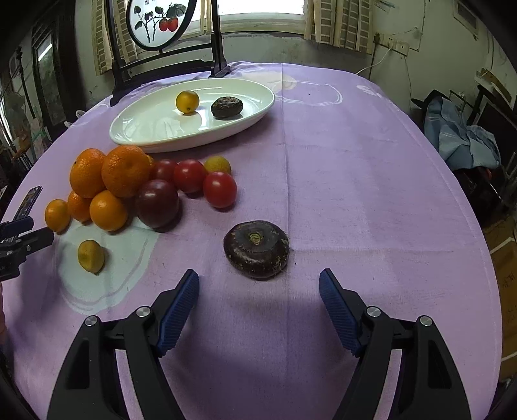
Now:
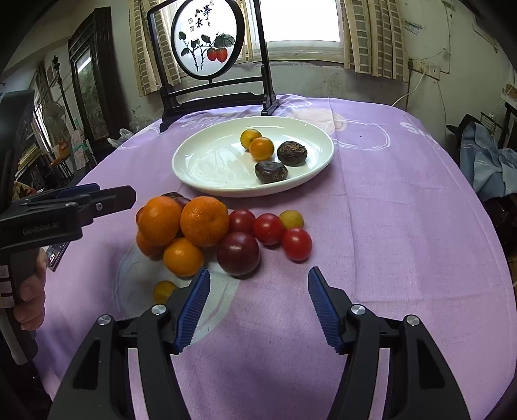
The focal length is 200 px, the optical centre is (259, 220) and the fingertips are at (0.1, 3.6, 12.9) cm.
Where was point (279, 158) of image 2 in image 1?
[213, 112]
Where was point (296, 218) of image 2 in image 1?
[220, 163]
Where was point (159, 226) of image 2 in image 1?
[82, 179]
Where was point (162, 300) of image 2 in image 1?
[85, 260]
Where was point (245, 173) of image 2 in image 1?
[179, 130]
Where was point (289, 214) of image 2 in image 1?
[213, 159]
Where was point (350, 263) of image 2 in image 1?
[283, 207]
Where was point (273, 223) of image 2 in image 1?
[193, 168]
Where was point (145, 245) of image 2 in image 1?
[76, 205]
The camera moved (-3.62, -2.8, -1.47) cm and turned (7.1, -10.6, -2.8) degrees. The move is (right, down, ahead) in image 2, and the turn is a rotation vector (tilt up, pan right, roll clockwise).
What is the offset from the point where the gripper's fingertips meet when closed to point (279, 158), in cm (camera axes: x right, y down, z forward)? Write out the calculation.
Match in image 1: (213, 112)
Lens distortion: too large to triangulate
Estimated depth ≈ 28.1 cm
Right of the camera ≈ 3.0 cm
Down from the camera ≈ -9.0 cm
Offset = (right, down, depth) − fingertips = (3.0, -9.0, 28.1) − (0.1, 3.6, 12.9) = (2.9, -12.6, 15.2) cm
If I closed now, would that point be between the fingertips? no
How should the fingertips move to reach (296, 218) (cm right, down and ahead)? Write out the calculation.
Match in image 1: (220, 163)
Lens distortion: small
With the camera's turn undone = (220, 163) rotated by (-7.1, 10.6, 2.8) degrees = (260, 189)
Shift in x = 260 − 296 = -36 px
Pixels from centre = 260 − 259 = 1 px
Depth = (focal length × move right − pixels from centre × move ahead) ÷ shift = (200 × (-3.62) − 1 × (-1.47)) ÷ (-36) = (-724 − (-1.47)) ÷ (-36) = -722.53 ÷ (-36) = 20.1 cm
Right of the camera = (x − centre x) × depth ÷ focal length = (296 − 259) × 20.1 ÷ 200 = 3.7 cm
Down from the camera = (y − centre y) × depth ÷ focal length = (218 − 220) × 20.1 ÷ 200 = -0.2 cm
Offset = (right, down, depth) − fingertips = (3.7, -0.2, 20.1) − (0.1, 3.6, 12.9) = (3.6, -3.8, 7.2) cm
If I closed now, would that point be between the fingertips? no
